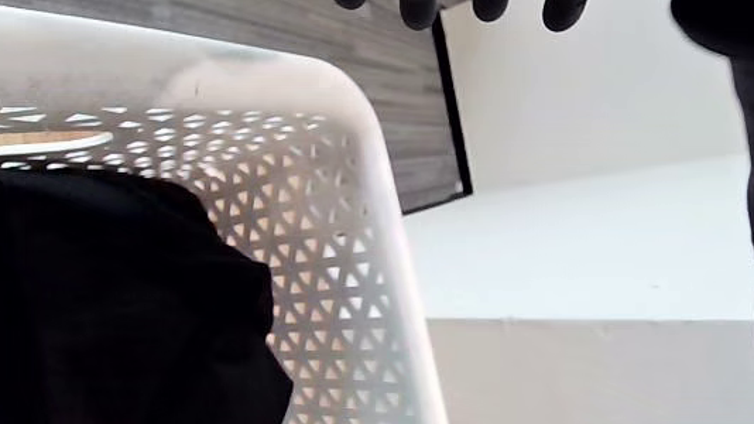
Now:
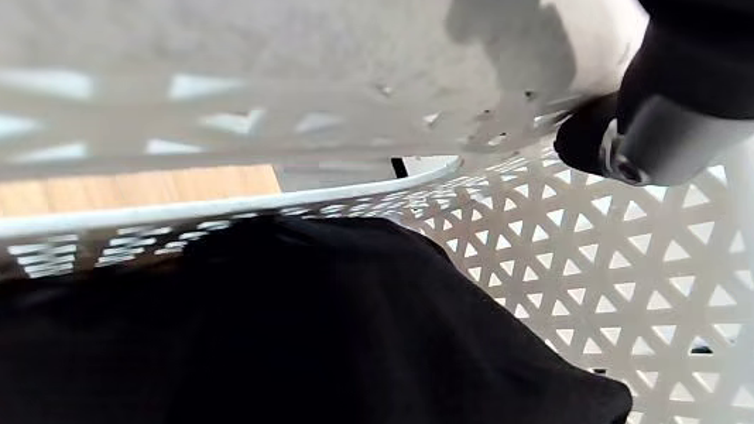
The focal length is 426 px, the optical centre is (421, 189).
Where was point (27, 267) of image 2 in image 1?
out of view
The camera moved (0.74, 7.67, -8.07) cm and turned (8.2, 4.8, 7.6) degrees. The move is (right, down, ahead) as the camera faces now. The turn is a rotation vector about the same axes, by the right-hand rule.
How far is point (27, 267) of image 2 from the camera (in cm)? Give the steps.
Same point in image 1: out of view, so can't triangulate
Depth ~ 12.3 cm
